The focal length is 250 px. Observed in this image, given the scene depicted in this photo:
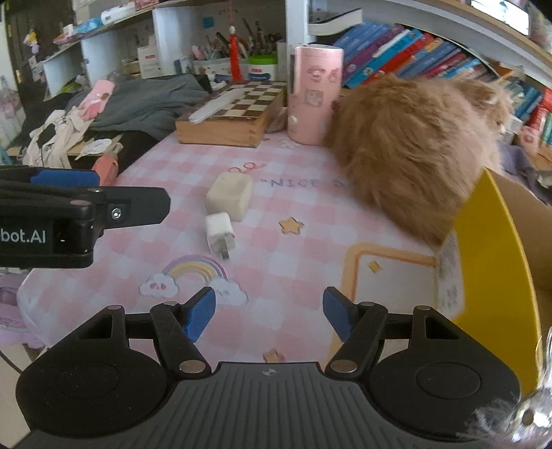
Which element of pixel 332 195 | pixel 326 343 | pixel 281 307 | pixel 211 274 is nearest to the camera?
pixel 326 343

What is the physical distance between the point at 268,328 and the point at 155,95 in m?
0.499

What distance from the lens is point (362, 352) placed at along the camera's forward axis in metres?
0.062

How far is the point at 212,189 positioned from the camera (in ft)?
0.929

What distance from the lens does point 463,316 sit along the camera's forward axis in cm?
14.3

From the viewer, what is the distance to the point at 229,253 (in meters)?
0.257

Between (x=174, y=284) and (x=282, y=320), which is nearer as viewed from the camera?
(x=282, y=320)

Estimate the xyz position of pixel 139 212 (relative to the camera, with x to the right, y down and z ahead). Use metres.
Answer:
(-0.061, -0.008, 0.114)

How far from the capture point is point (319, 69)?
318mm

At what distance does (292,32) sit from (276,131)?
0.766 ft

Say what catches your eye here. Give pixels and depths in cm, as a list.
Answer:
- pink checked tablecloth (293,193): 31.9 cm

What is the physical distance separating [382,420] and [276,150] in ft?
1.302

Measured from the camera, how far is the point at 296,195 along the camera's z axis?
318 mm

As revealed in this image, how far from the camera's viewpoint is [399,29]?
39.2 cm

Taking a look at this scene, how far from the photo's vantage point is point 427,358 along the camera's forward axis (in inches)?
2.11

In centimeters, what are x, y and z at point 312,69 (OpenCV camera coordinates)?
(6.6, -23.2, 32.0)

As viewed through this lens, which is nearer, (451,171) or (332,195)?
(451,171)

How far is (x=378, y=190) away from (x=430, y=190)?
0.063m
